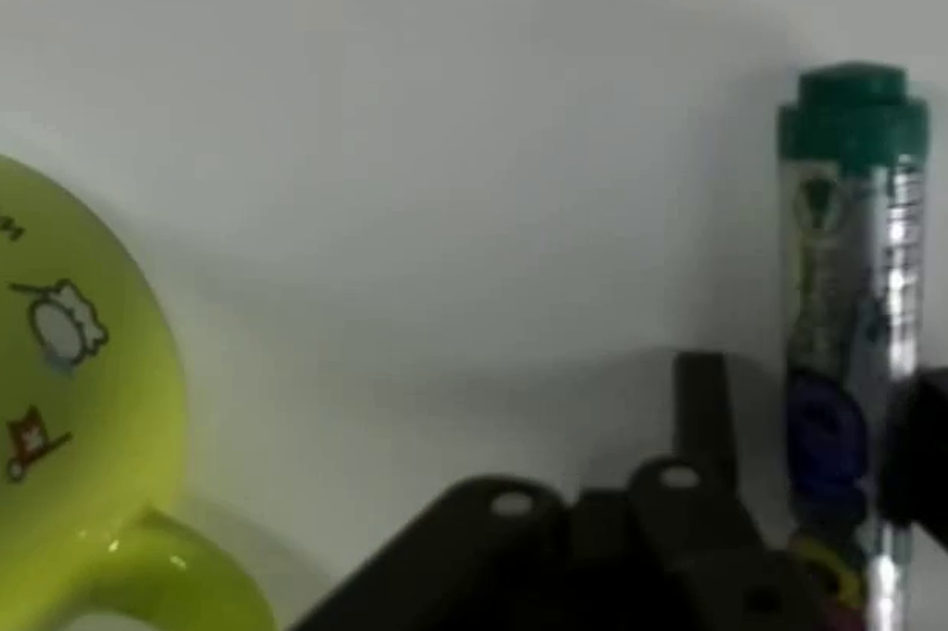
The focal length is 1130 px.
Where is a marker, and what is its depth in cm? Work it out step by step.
Pixel: (857, 122)
Endpoints: (786, 367), (916, 367)
Span in pixels = 916 - 786 = 130 px
Real span ≈ 1.7 cm
Depth = focal length × real span / span in pixels = 1130 × 1.7 / 130 = 14.8 cm
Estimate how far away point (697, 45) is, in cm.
16.2
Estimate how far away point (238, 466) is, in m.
0.186
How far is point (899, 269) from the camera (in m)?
0.149
